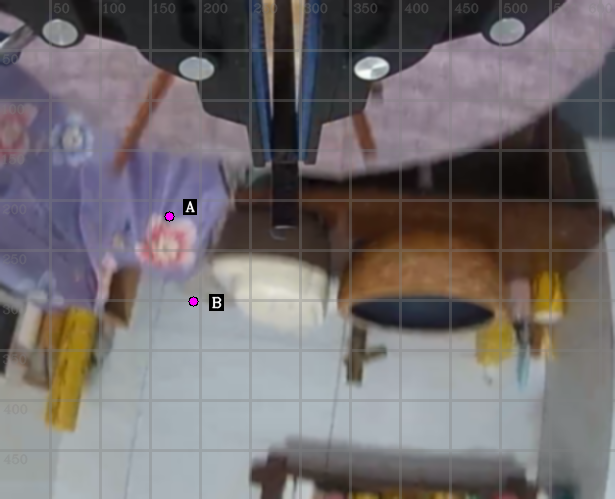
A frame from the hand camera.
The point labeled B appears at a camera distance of 52.8 in.
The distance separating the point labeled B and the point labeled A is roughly 20.6 in.
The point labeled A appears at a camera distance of 34.6 in.
